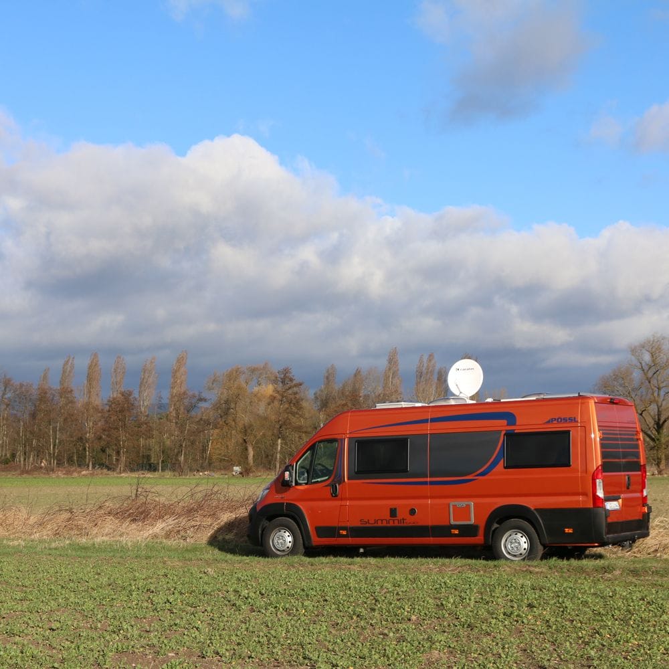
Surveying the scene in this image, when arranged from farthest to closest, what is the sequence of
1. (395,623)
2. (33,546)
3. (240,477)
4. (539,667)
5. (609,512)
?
(240,477)
(33,546)
(609,512)
(395,623)
(539,667)

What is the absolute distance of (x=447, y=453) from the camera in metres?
13.9

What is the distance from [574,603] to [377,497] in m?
5.91

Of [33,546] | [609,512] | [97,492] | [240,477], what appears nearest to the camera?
[609,512]

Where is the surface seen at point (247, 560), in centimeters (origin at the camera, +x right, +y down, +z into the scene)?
(-139, 363, 1338)

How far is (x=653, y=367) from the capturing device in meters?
76.2

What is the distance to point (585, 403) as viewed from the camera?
512 inches

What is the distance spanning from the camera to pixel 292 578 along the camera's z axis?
10.9 meters

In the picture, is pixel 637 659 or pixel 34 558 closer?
pixel 637 659

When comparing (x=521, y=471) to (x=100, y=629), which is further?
(x=521, y=471)

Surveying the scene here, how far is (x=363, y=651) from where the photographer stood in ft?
24.8

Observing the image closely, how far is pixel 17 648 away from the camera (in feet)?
26.0

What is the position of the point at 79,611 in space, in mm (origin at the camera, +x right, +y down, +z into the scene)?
(-2837, 3091, 9312)

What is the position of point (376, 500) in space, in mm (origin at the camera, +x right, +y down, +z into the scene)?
(729, 2841, 14336)

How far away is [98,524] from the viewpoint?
1945cm

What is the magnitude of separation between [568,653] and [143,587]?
214 inches

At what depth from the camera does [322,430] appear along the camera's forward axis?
597 inches

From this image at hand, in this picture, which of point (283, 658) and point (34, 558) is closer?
point (283, 658)

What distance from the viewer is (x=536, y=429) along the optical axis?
13.2m

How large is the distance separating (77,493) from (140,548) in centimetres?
3338

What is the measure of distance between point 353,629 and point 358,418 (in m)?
6.80

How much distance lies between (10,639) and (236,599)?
2510mm

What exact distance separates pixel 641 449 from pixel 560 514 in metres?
2.44
